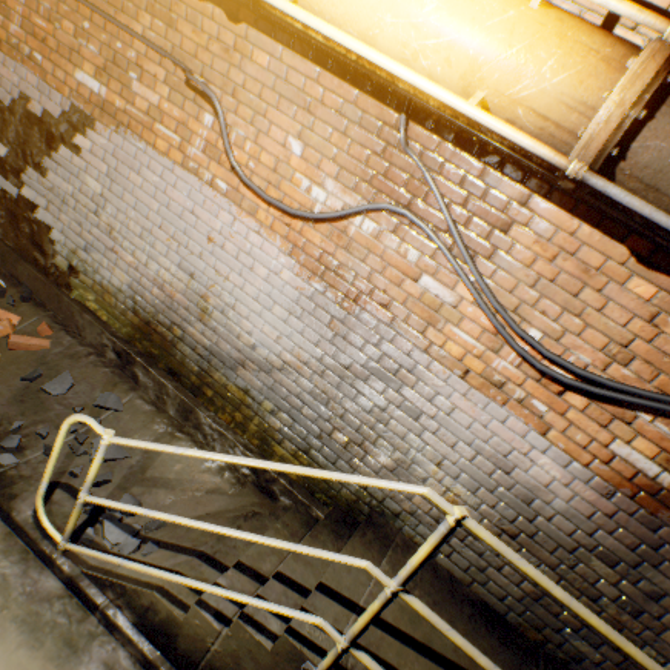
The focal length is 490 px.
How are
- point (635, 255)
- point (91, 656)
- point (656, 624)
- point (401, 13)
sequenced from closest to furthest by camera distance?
point (401, 13), point (635, 255), point (91, 656), point (656, 624)

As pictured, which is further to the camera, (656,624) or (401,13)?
(656,624)

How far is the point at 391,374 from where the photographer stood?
355cm

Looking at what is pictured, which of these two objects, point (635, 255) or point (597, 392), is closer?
point (635, 255)

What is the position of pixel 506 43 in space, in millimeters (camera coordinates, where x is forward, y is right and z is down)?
(1963, 660, -1114)

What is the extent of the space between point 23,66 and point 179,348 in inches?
113

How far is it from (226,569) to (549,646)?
2351mm

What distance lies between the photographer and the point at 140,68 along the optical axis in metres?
3.95

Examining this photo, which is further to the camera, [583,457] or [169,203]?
[169,203]

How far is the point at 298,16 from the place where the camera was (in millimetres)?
2246

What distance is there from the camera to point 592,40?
190 cm

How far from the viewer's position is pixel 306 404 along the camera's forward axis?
389cm

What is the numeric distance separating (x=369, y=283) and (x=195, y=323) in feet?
5.32

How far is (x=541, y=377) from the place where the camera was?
3.11 m

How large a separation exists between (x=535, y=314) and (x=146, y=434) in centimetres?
319

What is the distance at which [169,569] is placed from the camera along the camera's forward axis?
312 cm

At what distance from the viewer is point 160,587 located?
293 centimetres

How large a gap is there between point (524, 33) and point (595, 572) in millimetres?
3156

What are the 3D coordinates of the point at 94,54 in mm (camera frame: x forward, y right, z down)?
(4129, -1960, -2272)

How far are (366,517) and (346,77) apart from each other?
304 centimetres

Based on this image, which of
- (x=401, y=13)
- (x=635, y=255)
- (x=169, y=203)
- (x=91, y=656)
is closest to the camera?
(x=401, y=13)

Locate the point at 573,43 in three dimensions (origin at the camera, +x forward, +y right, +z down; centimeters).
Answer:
(190, 89, -108)

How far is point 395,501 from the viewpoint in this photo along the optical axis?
3.70 m
